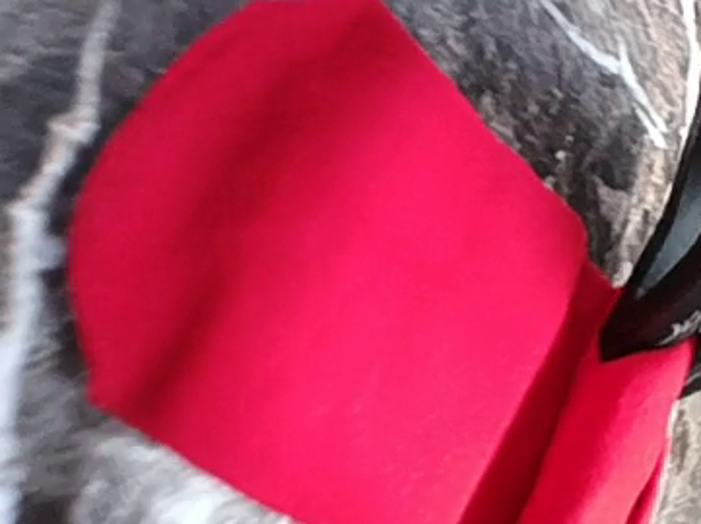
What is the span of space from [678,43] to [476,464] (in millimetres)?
155

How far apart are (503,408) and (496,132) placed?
0.056 metres

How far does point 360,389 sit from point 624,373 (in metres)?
0.054

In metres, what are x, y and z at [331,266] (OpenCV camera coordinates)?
(-0.003, 0.001, 0.101)

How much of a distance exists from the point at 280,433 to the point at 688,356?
7.9 cm

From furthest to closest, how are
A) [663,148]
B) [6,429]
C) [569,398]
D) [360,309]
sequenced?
1. [663,148]
2. [569,398]
3. [360,309]
4. [6,429]

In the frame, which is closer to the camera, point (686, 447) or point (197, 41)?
point (197, 41)

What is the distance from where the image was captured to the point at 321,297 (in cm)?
9.9

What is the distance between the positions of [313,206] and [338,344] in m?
0.021

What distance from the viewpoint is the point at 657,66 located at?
0.180m

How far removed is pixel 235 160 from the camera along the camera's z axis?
96 mm

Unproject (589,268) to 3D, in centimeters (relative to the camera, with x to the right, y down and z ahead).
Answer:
(5.2, 0.1, 13.9)

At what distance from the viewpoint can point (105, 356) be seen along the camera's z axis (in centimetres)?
8.5

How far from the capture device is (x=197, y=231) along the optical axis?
92mm

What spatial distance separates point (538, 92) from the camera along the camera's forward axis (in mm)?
143

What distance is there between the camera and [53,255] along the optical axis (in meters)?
0.082

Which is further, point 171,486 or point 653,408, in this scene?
point 653,408

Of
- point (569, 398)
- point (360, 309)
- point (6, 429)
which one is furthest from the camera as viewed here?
point (569, 398)

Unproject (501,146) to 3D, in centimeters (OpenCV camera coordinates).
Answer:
(2.9, -2.2, 12.6)

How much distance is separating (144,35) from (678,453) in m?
0.178

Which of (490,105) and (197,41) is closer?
(197,41)

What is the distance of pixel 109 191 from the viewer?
86 millimetres

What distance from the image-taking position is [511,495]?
121 mm
